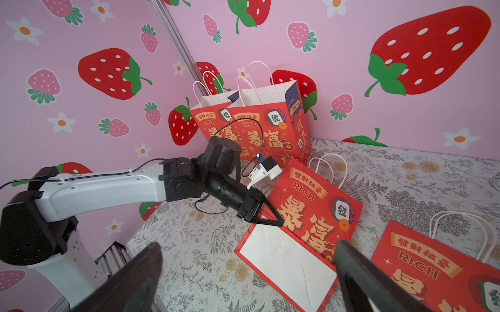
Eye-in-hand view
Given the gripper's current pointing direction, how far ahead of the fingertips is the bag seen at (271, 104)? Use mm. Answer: approximately 431 mm
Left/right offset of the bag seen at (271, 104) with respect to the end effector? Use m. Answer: 0.065 m to the right
